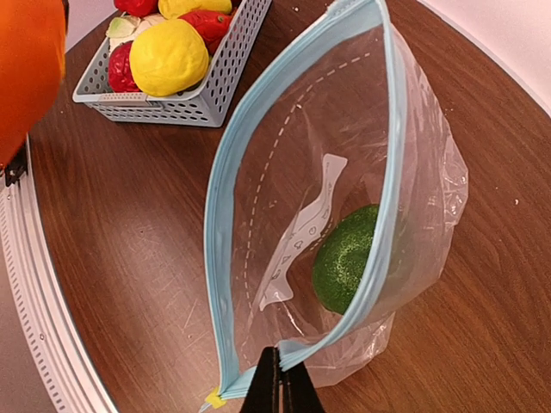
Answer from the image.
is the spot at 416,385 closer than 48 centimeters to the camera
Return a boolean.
true
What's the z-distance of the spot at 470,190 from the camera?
About 27.6 centimeters from the camera.
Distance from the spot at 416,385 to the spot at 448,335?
Around 6.0 centimeters.
